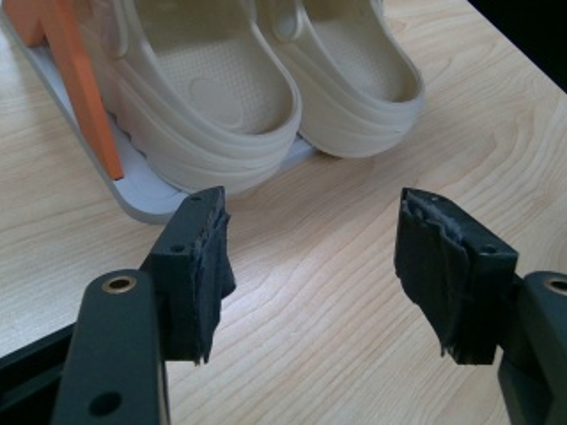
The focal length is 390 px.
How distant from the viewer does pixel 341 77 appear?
0.231 meters

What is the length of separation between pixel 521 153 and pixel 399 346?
26.7 cm

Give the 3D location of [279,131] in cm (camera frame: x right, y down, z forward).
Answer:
(-0.2, -4.1, 19.8)

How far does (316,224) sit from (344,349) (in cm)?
8.0

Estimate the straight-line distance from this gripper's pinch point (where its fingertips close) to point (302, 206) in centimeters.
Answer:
14.7

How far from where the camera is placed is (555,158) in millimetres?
403

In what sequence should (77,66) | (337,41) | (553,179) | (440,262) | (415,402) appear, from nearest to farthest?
1. (440,262)
2. (77,66)
3. (415,402)
4. (337,41)
5. (553,179)

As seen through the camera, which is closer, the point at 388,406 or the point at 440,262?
the point at 440,262

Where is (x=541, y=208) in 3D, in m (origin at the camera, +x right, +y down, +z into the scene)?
(0.234, -0.004, 0.352)

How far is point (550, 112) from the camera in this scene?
453 millimetres

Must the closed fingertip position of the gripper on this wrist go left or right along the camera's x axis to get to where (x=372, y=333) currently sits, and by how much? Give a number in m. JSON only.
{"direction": "right", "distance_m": 0.046}

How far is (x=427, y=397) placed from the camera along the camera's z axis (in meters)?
0.222

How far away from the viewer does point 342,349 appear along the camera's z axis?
0.218 m

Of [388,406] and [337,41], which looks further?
[337,41]

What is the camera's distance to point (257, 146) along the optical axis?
0.637 feet

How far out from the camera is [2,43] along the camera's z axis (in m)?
0.239

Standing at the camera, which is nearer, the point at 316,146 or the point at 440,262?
the point at 440,262

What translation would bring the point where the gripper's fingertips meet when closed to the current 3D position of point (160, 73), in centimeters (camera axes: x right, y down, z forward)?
(-6.7, -7.0, 7.4)

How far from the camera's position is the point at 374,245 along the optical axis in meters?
0.263

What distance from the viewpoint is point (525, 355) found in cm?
6.7

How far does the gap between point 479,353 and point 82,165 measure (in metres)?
0.216

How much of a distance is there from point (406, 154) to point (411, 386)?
182 millimetres

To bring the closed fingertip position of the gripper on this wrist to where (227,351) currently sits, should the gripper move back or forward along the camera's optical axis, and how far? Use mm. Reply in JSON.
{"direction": "forward", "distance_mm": 84}

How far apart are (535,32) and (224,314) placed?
1.975 feet

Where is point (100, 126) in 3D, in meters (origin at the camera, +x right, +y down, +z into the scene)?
(-0.092, -0.043, 0.190)

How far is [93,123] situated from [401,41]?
0.344 metres

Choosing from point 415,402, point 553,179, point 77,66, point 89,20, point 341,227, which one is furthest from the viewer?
point 553,179
